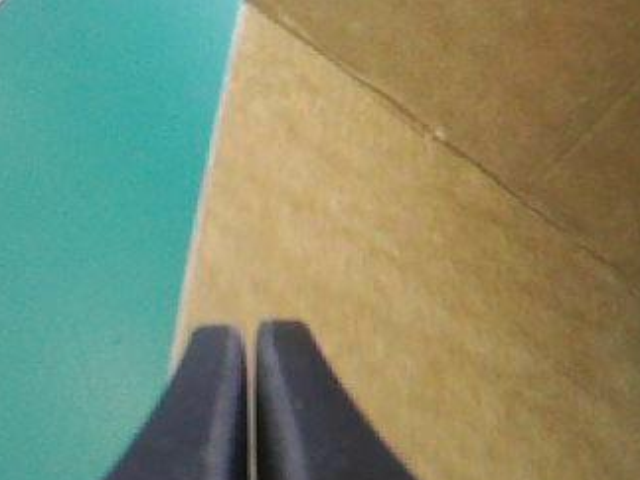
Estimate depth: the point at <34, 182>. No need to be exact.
Roughly 52 cm.
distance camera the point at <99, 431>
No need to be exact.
Estimated at 45 cm.
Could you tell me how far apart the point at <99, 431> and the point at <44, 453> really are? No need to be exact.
Around 3 cm.
